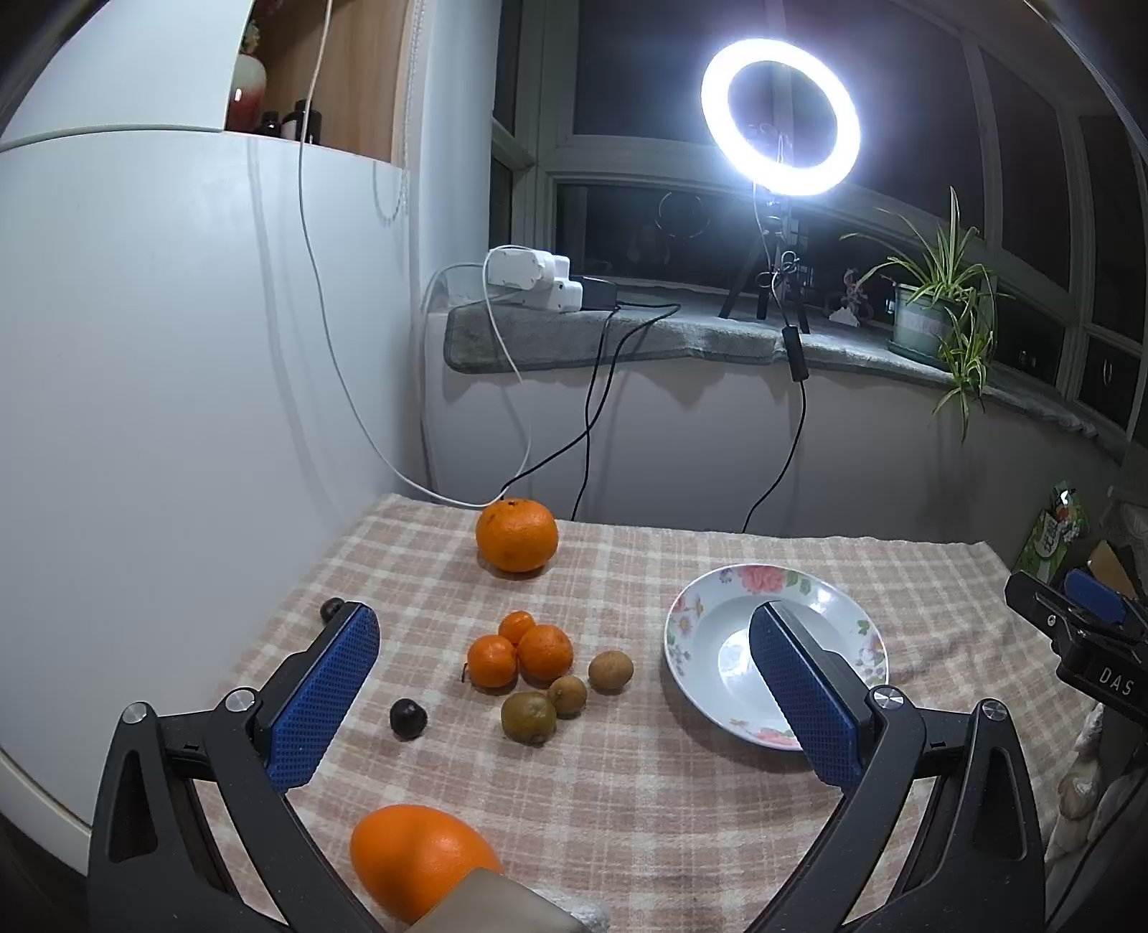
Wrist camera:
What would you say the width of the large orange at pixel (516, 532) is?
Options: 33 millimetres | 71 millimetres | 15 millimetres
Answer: 71 millimetres
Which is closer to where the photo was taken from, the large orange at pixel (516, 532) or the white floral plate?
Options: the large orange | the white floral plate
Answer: the white floral plate
